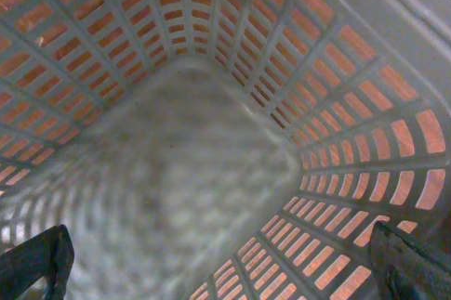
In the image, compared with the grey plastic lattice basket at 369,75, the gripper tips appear lower.
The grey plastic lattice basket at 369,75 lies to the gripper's right.
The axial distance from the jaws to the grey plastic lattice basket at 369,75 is 12.0 cm.
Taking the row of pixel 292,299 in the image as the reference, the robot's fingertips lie above it.
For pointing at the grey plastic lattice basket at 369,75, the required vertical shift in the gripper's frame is up.
